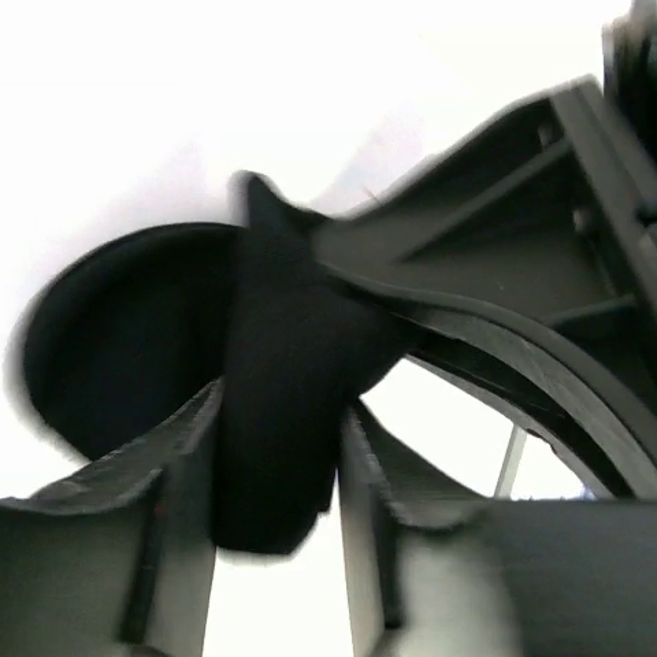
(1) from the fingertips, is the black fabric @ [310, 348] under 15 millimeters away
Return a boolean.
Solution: false
